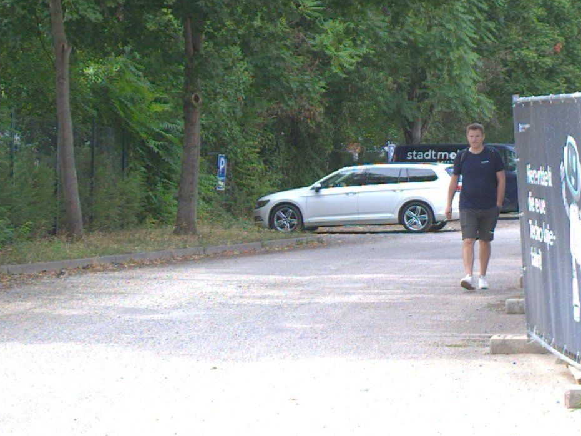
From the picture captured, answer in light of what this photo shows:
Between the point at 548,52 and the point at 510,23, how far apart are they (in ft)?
37.0

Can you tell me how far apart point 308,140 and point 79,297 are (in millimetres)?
30952

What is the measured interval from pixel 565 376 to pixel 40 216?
1703 cm

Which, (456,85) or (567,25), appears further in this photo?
(567,25)

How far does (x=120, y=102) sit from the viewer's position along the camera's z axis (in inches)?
1608

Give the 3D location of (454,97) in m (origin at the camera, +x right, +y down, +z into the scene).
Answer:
(4.11, -3.00, 53.73)

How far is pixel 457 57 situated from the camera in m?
52.6

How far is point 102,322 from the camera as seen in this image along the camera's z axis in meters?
19.6

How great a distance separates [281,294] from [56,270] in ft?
16.1

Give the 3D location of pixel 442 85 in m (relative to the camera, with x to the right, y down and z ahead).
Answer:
(4.08, -3.52, 57.59)

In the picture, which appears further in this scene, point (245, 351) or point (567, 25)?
point (567, 25)

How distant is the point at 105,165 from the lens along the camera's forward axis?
37930 mm

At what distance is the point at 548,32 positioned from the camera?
2655 inches

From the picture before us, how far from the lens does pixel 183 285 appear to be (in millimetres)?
24332

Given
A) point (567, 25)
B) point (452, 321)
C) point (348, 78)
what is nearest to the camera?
point (452, 321)

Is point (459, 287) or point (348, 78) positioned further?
point (348, 78)

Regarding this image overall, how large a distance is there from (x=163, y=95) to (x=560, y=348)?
81.4ft

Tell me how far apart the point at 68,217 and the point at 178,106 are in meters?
7.53

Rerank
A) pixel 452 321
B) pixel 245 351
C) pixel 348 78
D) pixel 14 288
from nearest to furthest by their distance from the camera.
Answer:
pixel 245 351, pixel 452 321, pixel 14 288, pixel 348 78

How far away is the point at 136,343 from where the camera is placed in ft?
58.1

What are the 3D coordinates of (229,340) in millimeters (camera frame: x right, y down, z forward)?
(-509, 1021, 18015)

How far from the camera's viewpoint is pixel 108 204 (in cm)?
3623

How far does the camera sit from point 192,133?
138 ft
